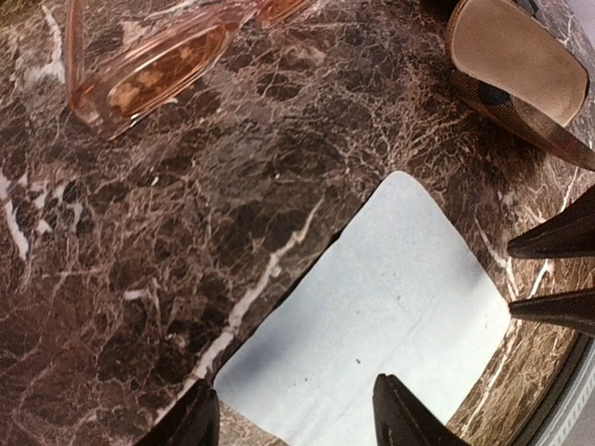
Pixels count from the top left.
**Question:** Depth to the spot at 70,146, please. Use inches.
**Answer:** 4.3 inches.

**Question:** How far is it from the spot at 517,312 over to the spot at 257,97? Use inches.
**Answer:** 6.1 inches.

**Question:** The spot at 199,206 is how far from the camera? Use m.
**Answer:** 0.123 meters.

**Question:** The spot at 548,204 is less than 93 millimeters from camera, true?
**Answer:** No.

